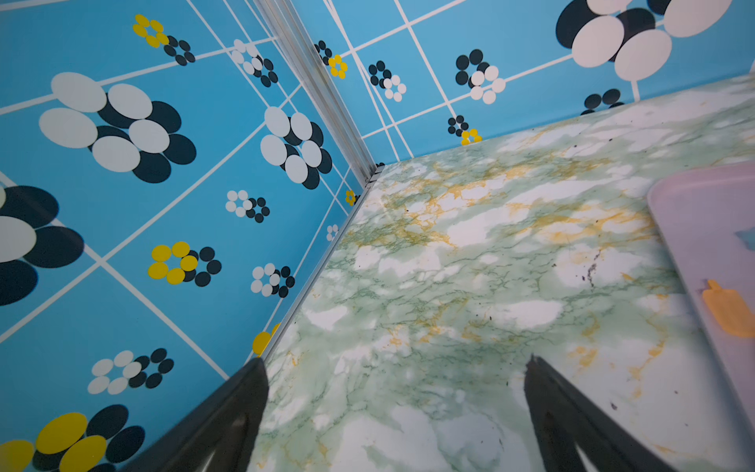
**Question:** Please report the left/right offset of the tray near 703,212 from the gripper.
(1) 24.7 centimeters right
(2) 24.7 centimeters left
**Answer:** 1

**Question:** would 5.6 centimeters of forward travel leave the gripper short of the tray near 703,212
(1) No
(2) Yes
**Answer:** 2

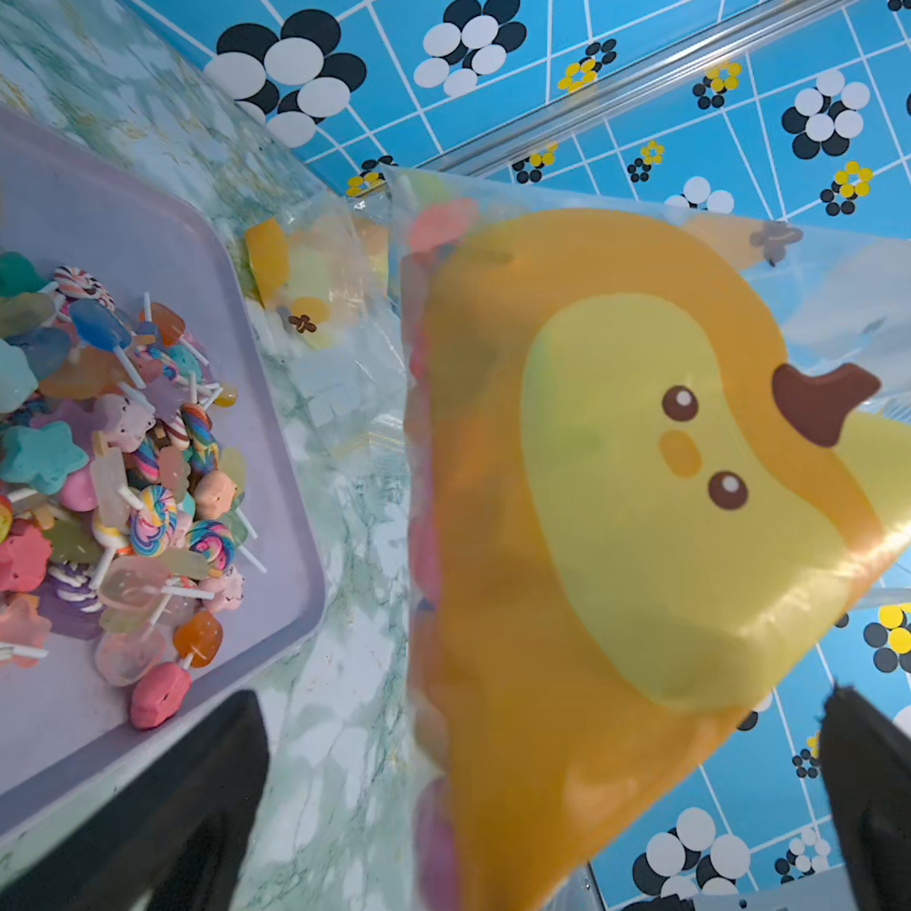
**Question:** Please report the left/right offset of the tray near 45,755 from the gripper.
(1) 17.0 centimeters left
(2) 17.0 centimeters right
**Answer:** 1

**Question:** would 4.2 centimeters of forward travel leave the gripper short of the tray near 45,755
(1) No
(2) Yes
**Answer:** 2

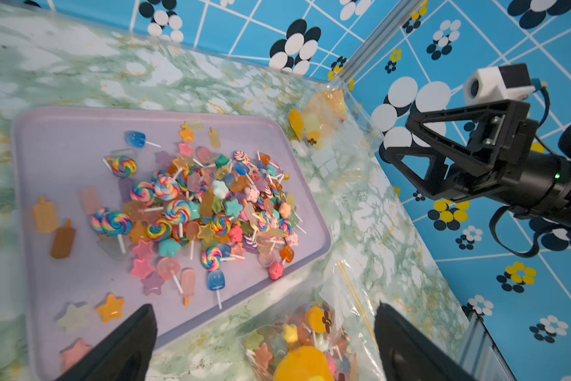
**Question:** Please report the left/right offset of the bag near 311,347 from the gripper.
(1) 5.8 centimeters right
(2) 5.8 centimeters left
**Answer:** 1

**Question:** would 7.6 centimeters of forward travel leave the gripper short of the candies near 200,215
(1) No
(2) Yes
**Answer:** 2

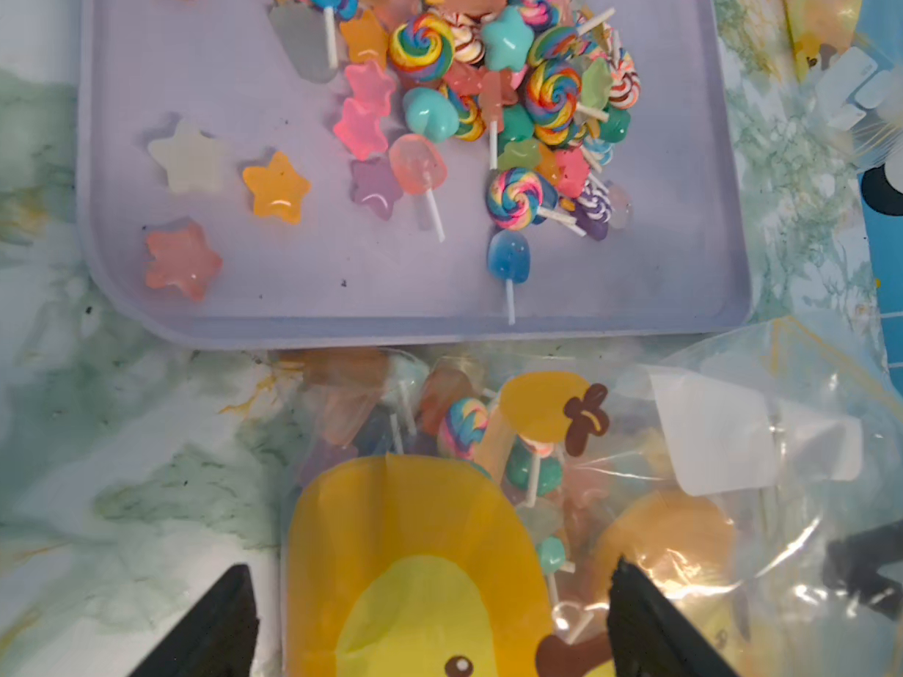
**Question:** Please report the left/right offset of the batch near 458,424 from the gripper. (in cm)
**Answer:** 1.2 centimeters right

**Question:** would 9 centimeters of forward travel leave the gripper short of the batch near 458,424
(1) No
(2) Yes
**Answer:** 1

